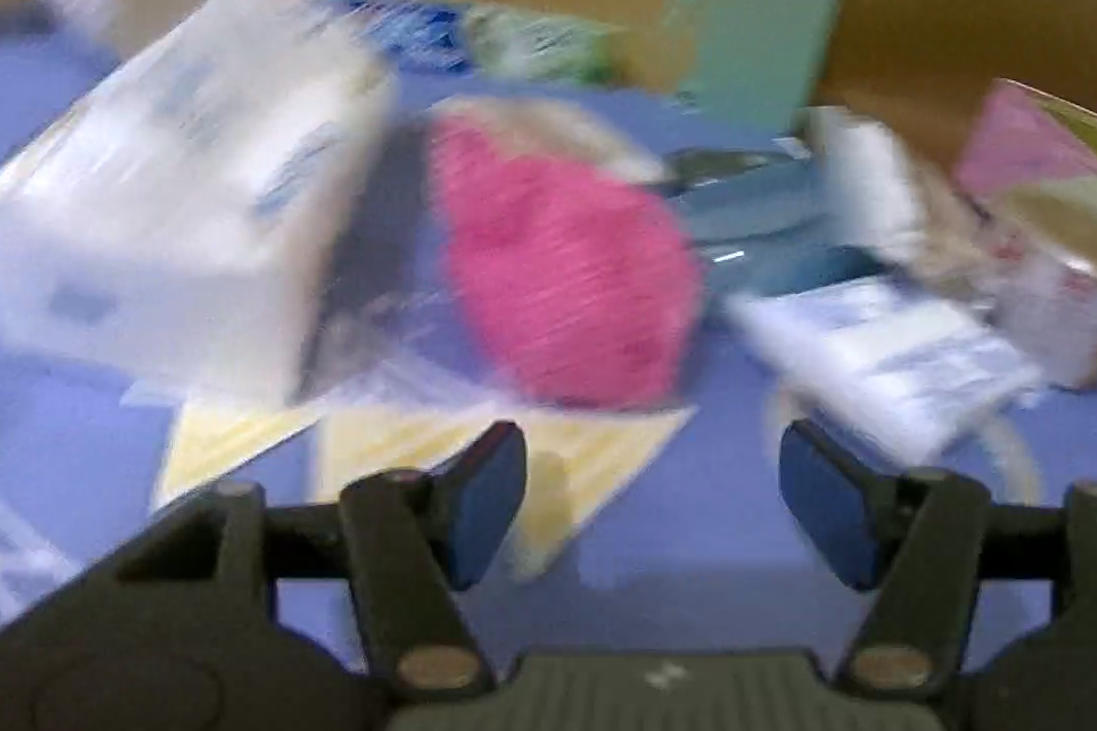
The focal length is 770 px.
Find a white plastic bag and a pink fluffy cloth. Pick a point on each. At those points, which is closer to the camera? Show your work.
White plastic bag: pixel (162, 232), depth ≈ 13.8 cm
Pink fluffy cloth: pixel (574, 273), depth ≈ 18.6 cm
Compare the depths: 13.8 < 18.6
Closer to the camera: white plastic bag
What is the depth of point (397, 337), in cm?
20.1
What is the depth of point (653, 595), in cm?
15.6
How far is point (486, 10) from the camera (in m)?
0.40
